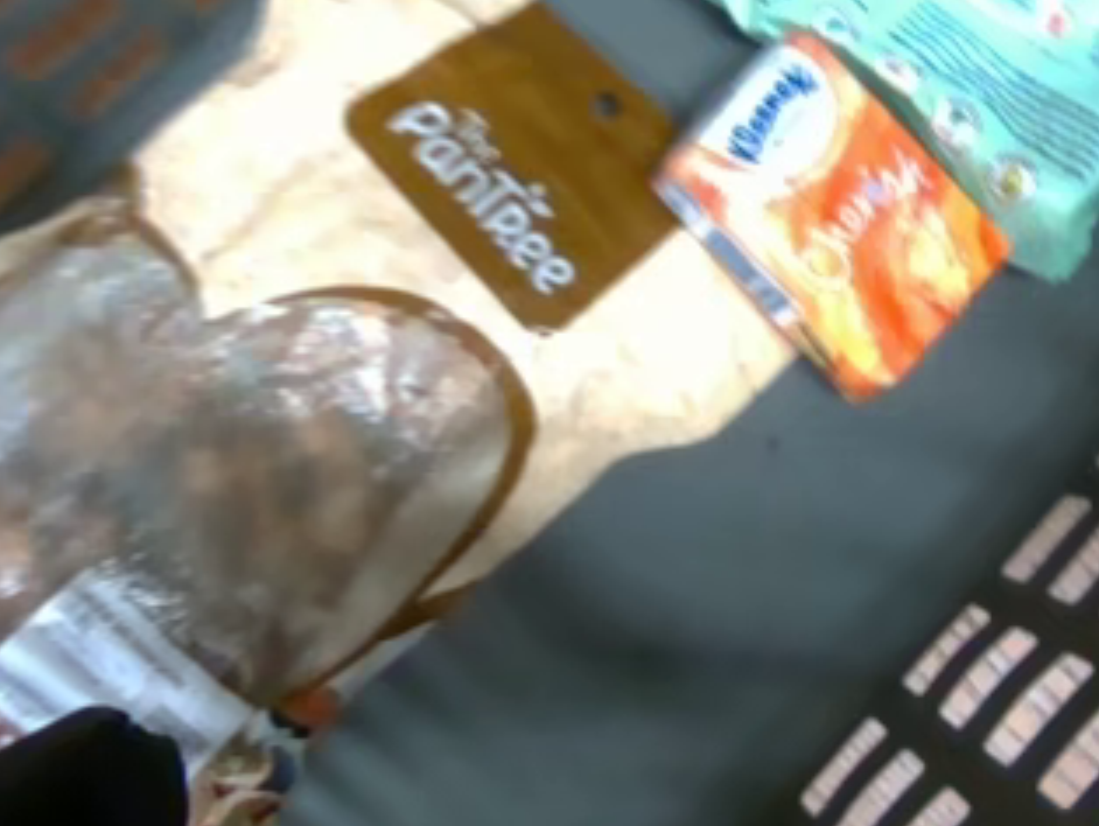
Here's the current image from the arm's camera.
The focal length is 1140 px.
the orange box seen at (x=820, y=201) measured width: 5.3 centimetres
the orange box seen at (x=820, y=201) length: 7.5 centimetres
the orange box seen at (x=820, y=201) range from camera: 26.3 centimetres
